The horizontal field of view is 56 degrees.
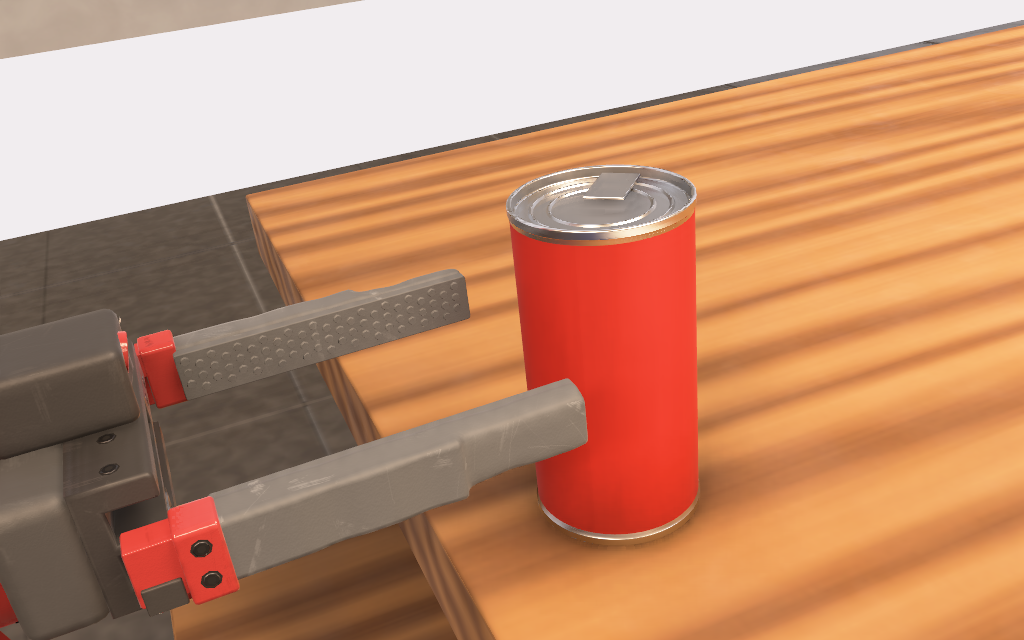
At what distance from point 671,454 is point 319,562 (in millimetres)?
452

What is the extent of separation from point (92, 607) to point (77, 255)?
280.0cm

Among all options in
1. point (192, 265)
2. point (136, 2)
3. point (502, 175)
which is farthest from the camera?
point (136, 2)

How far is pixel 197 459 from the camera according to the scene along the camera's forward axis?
1.76 meters

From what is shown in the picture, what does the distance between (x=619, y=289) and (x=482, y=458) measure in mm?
74

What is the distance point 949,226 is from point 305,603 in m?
0.49

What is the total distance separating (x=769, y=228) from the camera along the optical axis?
1.888 feet

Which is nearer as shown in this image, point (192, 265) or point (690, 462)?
point (690, 462)

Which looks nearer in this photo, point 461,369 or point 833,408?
point 833,408

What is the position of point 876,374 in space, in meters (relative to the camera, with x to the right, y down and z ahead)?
(0.160, 0.024, 0.420)

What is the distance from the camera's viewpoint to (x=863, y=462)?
366 millimetres

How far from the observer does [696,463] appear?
345 millimetres

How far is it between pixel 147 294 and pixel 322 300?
231.1cm

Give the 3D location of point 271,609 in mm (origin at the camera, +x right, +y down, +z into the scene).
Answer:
(-169, 203, 671)

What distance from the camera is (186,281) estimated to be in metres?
2.52

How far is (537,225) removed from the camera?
0.956ft

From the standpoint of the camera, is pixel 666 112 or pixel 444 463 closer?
pixel 444 463

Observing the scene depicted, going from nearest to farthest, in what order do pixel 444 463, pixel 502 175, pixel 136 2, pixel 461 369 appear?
pixel 444 463 < pixel 461 369 < pixel 502 175 < pixel 136 2

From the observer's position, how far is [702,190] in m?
0.64

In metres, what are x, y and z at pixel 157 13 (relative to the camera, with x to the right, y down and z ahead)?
(-2.343, -2.026, 6.321)

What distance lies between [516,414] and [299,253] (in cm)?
39.3

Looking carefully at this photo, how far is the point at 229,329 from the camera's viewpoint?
314 millimetres

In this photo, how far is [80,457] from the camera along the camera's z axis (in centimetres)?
23.6
